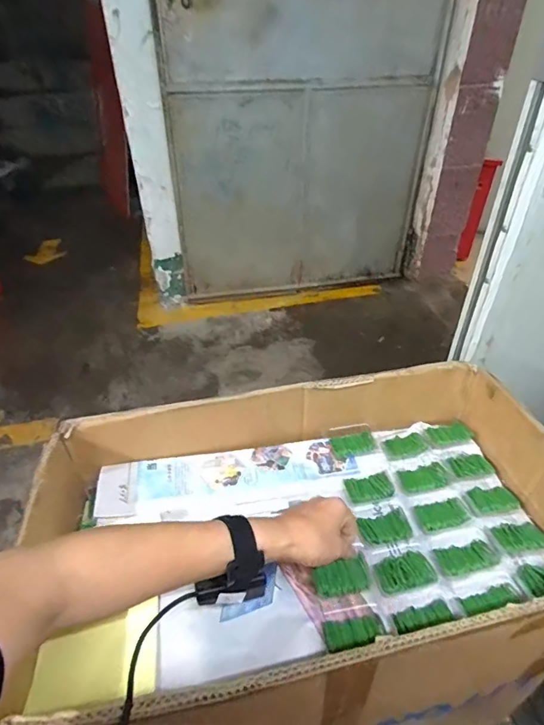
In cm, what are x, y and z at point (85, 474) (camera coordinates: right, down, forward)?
(-25.2, 15.1, 59.7)

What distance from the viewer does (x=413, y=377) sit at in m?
0.643

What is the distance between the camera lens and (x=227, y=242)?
2025mm

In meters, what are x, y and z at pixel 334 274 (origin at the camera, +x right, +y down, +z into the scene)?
(0.313, -0.442, 2.222)

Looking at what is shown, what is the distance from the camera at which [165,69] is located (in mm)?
1526

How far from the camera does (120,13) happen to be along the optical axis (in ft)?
4.693

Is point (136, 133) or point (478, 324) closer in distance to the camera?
point (478, 324)

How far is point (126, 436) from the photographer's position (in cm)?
59.4

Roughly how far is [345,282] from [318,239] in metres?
0.268

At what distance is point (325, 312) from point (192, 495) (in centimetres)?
188.4

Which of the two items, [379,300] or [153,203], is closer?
[153,203]

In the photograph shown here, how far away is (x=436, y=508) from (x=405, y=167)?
1.827 m

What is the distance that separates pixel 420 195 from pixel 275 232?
70.0 cm

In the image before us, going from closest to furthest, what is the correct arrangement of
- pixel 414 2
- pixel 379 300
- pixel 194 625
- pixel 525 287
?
pixel 194 625
pixel 525 287
pixel 414 2
pixel 379 300

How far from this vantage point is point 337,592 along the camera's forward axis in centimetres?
47.1

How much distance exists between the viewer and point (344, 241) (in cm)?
216.6

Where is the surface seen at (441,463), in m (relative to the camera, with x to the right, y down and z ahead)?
(0.242, 0.144, 0.629)

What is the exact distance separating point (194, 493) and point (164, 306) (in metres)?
1.612

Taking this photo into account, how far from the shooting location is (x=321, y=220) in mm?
2086

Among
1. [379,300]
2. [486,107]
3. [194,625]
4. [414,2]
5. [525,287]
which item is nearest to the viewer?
[194,625]

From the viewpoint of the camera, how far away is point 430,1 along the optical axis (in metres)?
1.627

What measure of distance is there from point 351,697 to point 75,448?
1.377 feet
